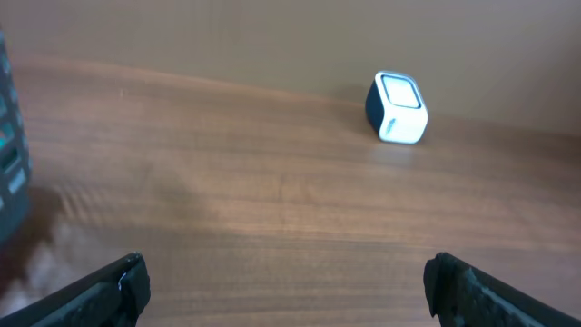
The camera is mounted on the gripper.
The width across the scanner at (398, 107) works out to 11.7 cm.
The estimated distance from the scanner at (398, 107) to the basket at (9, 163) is 51.6 cm.
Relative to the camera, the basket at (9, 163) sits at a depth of 23.3 cm.
